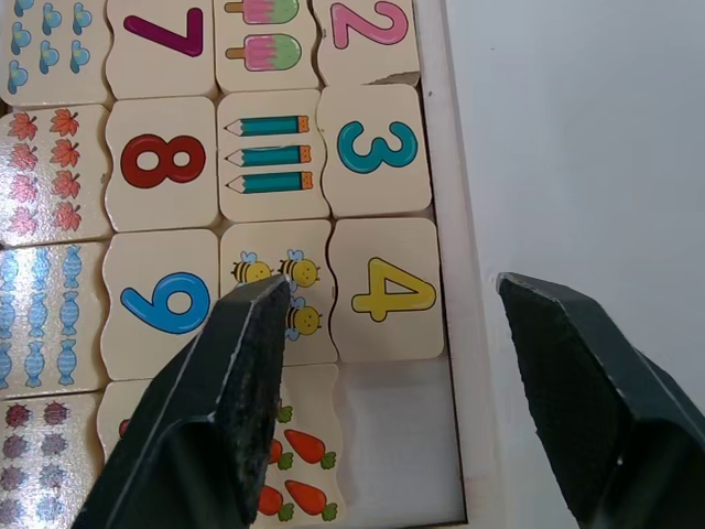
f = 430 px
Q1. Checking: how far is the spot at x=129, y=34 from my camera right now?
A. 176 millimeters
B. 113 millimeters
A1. B. 113 millimeters

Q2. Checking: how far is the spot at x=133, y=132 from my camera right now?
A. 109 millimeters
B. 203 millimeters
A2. A. 109 millimeters

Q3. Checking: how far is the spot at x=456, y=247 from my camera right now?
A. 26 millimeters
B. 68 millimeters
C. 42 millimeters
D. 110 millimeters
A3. D. 110 millimeters

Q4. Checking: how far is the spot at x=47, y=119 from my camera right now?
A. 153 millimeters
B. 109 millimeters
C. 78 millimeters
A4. B. 109 millimeters

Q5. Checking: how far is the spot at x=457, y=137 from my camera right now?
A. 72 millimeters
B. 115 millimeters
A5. B. 115 millimeters

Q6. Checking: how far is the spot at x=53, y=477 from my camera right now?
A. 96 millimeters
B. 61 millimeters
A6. A. 96 millimeters

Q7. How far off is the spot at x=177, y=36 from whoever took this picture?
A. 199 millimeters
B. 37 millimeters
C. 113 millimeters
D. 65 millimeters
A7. C. 113 millimeters

